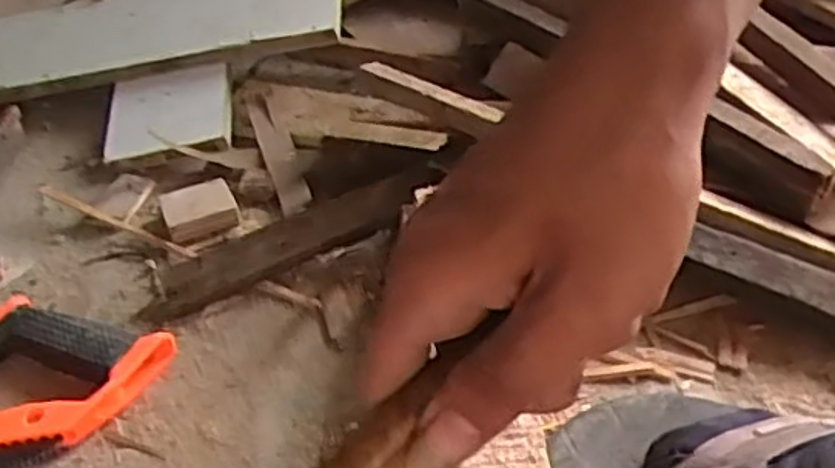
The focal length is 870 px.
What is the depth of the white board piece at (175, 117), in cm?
72.6
